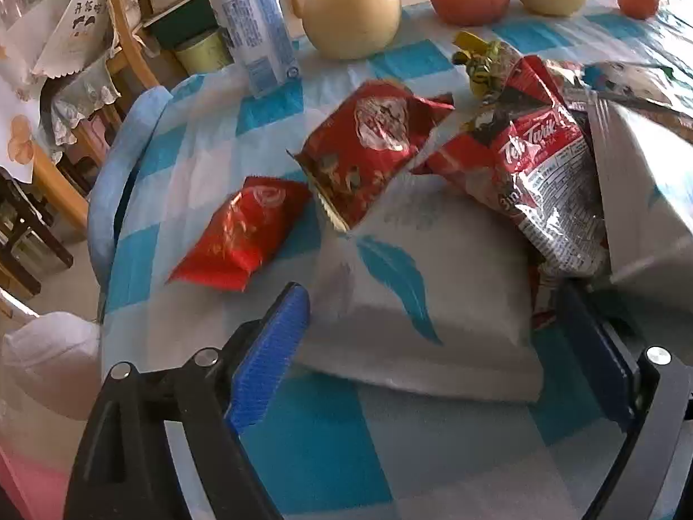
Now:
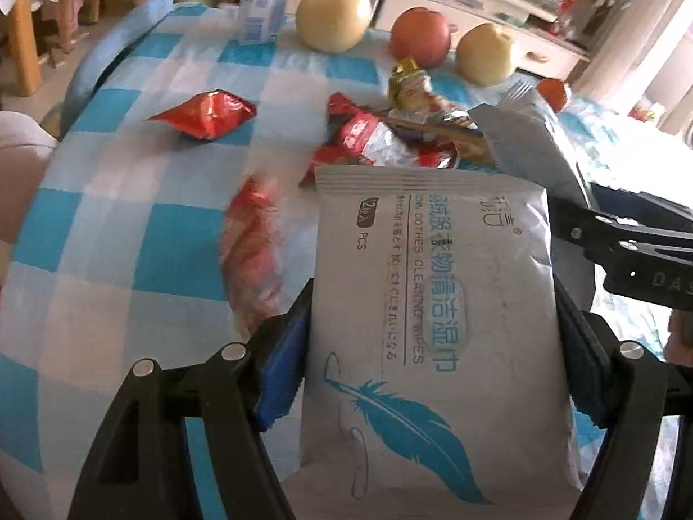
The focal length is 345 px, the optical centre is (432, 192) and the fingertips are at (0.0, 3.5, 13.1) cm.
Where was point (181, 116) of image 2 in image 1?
[207, 259]
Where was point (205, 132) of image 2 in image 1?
[245, 270]
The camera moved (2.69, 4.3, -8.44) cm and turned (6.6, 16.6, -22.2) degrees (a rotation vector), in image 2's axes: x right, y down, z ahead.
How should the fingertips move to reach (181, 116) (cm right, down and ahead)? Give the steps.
In image 1: (207, 259)
Lens distortion: too large to triangulate
Depth by eye: about 16.7 cm
Right of the camera: about -15.4 cm
Down from the camera: about -4.7 cm
Offset = (right, down, depth) - fingertips = (-15.4, -4.7, 16.7) - (0.0, 3.5, 13.1) = (-15.4, -8.2, 3.6) cm
Between the fingers? no
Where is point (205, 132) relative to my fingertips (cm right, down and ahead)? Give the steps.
In image 1: (245, 270)
Lens distortion: too large to triangulate
Depth by eye: about 17.4 cm
Right of the camera: about -13.7 cm
Down from the camera: about -3.6 cm
Offset = (right, down, depth) - fingertips = (-13.7, -3.6, 17.4) - (0.0, 3.5, 13.1) = (-13.7, -7.1, 4.3) cm
Between the fingers? no
